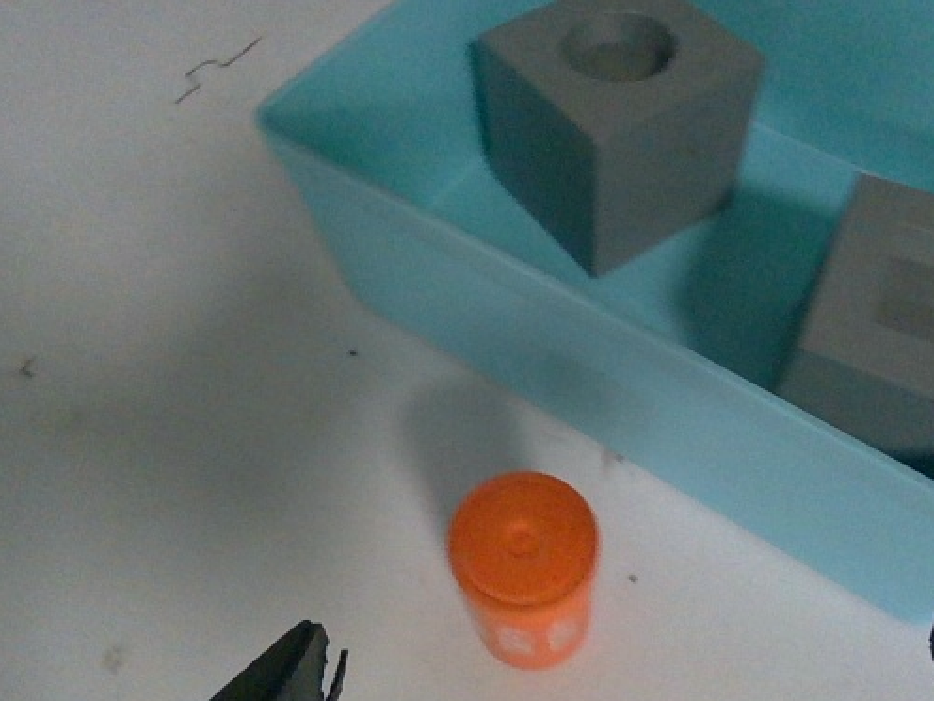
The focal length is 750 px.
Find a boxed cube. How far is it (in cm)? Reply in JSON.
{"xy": [616, 100], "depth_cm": 30.8}
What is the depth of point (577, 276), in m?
0.37
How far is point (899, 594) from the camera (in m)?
0.27
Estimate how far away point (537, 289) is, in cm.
24.5
